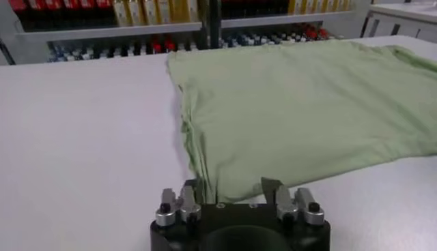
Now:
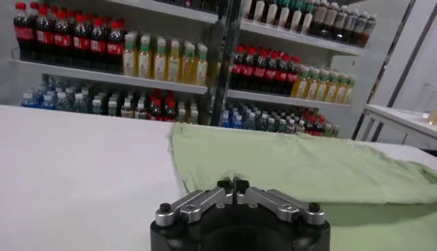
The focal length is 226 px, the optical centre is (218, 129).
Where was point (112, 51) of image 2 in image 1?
[102, 4]
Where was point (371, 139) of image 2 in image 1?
hidden
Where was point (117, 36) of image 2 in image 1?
out of view
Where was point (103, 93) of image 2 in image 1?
[106, 49]
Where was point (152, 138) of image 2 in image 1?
[152, 66]
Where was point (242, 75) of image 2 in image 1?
[234, 1]
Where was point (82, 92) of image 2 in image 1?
[88, 52]
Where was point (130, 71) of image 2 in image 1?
[124, 21]
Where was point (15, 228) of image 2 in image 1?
[74, 125]
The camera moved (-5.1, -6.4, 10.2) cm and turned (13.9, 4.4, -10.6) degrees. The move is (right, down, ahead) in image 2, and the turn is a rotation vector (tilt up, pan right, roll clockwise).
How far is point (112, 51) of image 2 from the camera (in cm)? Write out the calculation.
Same point in image 1: (102, 4)
Lens distortion: small
Corrected for the turn = (102, 4) rotated by (-13.9, -4.4, 10.6) degrees = (112, 46)
Disparity in y = 46 - 51 = -5 px, too small to triangulate
Depth by eye ≈ 105.8 cm
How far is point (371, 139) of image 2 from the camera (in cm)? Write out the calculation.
Same point in image 1: hidden, so can't triangulate
Depth by eye ≈ 243.9 cm
